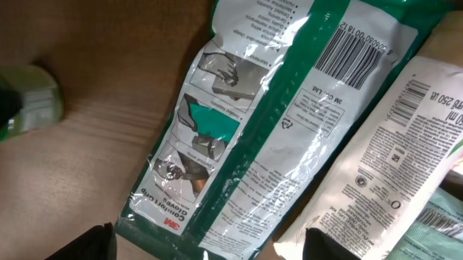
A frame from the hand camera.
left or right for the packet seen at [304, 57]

Right!

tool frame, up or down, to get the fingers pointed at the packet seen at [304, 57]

Shift up.

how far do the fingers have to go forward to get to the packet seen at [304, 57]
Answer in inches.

Estimated 5 in.

